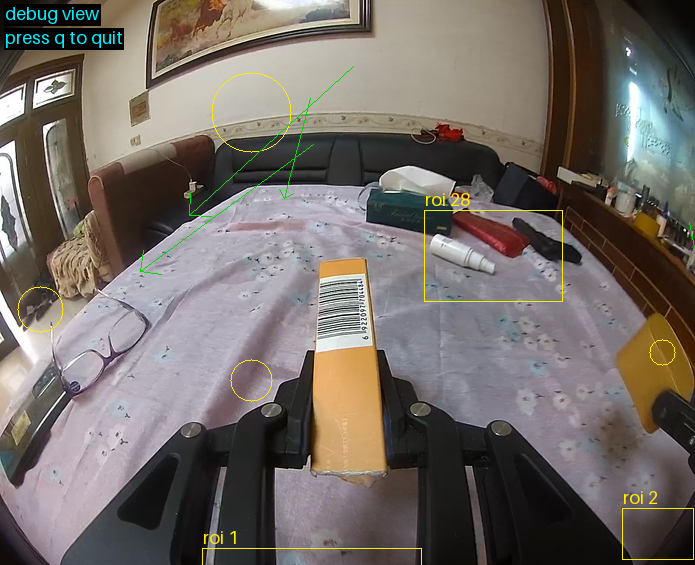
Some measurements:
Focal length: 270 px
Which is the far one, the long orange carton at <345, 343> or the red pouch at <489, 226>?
the red pouch
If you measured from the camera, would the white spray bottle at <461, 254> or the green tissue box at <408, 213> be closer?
the white spray bottle
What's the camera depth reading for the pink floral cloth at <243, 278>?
about 12.5 inches
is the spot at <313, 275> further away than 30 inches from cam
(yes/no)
no
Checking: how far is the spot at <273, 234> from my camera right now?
about 16.5 inches
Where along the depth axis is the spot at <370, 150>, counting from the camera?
about 52.8 inches
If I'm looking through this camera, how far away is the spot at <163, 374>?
about 7.6 inches
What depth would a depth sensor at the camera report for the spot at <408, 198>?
about 16.5 inches
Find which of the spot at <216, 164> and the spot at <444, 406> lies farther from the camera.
the spot at <216, 164>
